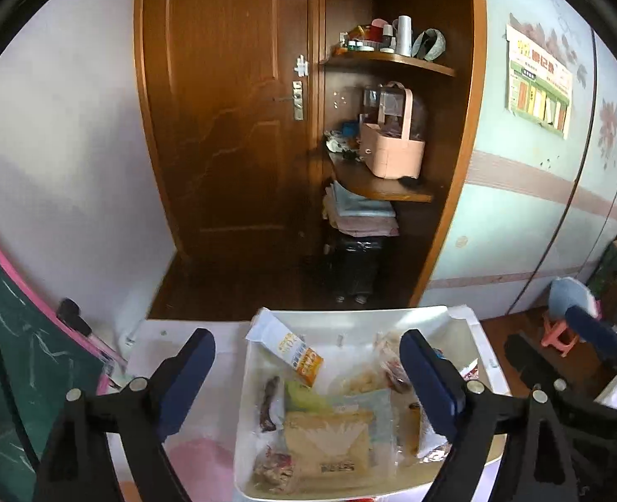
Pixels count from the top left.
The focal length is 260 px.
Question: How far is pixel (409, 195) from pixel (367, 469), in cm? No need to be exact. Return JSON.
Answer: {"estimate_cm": 73}

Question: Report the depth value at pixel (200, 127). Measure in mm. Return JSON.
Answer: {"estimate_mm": 1095}

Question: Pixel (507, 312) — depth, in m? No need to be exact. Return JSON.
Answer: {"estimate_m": 1.17}

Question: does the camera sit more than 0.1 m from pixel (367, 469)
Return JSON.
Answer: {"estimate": true}

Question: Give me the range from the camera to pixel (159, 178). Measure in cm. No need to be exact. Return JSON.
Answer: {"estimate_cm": 122}

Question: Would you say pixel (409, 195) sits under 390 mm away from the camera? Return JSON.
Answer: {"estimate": false}

